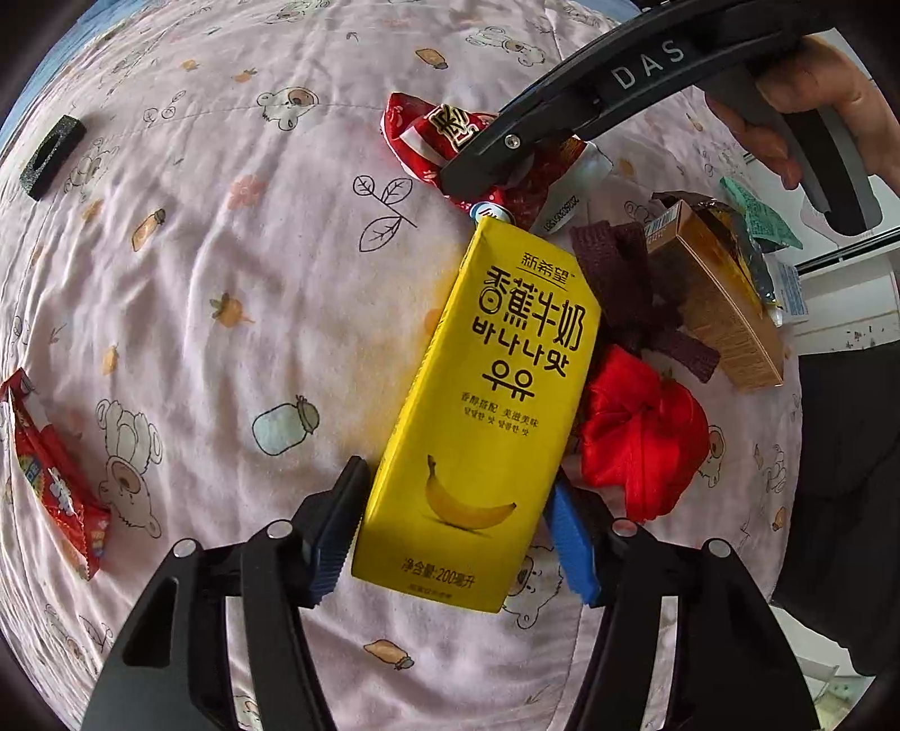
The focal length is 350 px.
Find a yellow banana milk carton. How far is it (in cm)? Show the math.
Position in the image: (484, 416)
Opposite edges: (408, 392), (563, 452)
Apparent size = √((563 − 408)² + (452 − 392)²) = 166 px
Actual size ≈ 4.9 cm
Distance from the camera = focal length × actual size / apparent size = 350 × 4.9 / 166 = 10.3 cm
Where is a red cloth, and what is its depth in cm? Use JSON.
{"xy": [642, 445], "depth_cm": 11.6}
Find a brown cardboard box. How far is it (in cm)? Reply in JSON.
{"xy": [720, 298], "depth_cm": 13.5}
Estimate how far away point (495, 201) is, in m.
0.126
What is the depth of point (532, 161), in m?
0.120
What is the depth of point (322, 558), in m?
0.068
